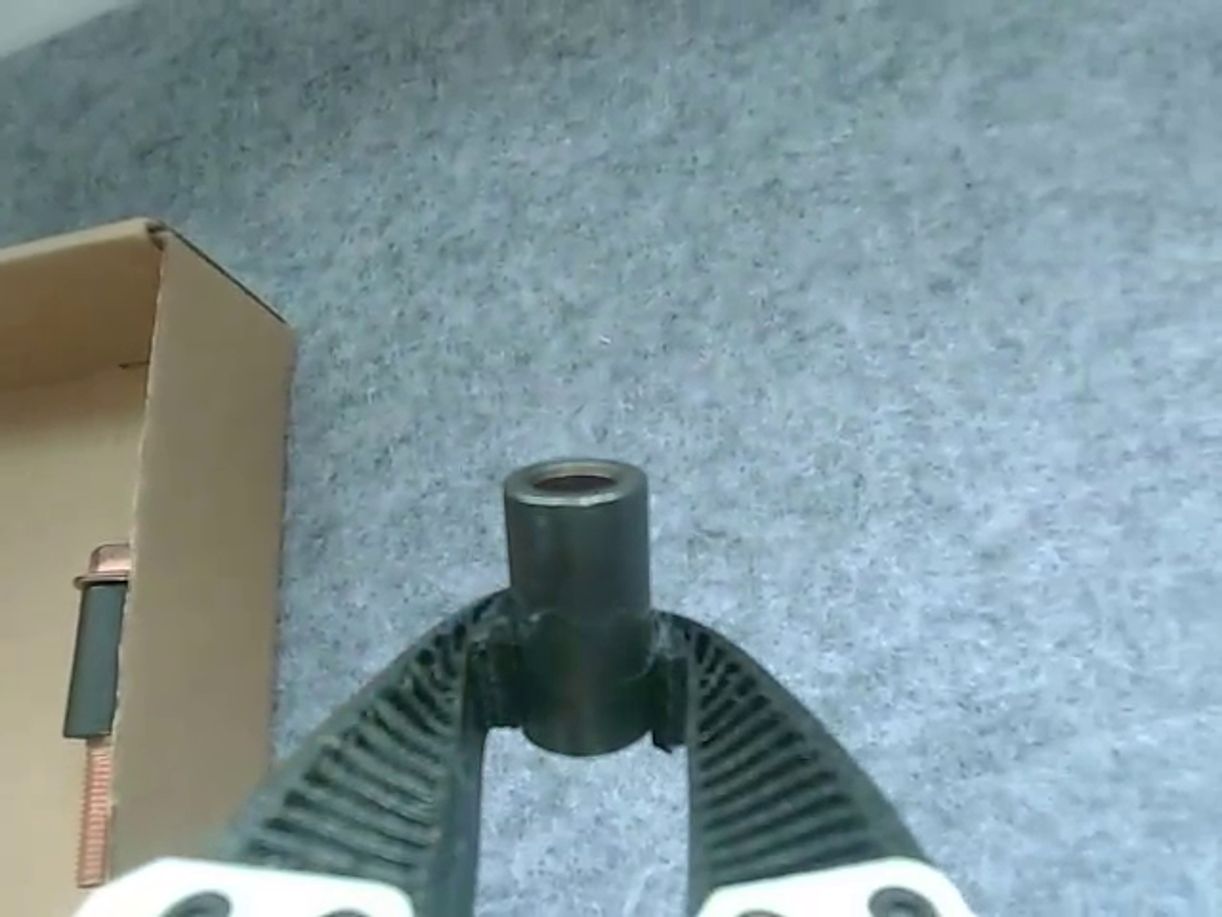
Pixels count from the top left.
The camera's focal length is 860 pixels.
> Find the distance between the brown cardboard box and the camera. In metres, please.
0.237m
